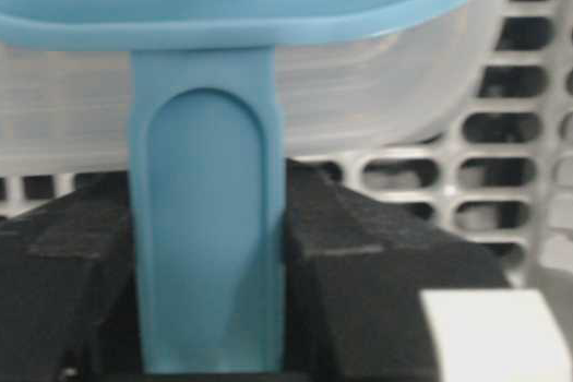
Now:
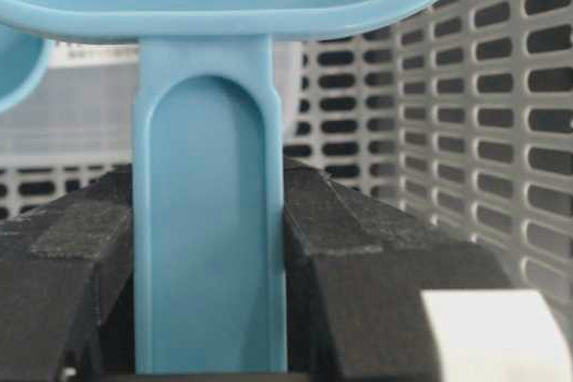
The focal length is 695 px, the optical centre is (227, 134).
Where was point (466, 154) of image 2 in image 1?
out of view
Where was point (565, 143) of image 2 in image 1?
out of view
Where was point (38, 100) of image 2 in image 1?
out of view
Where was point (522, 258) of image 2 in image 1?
out of view
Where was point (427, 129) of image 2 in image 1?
out of view
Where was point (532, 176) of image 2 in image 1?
out of view
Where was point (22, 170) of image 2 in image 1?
out of view
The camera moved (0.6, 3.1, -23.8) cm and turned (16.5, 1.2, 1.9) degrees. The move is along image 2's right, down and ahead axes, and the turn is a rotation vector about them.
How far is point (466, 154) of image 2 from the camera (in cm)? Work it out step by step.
Same point in image 1: out of view, so can't triangulate
Depth by eye ≈ 35.0 cm
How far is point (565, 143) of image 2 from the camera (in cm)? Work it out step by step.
Same point in image 1: out of view, so can't triangulate
Depth by eye ≈ 27.6 cm
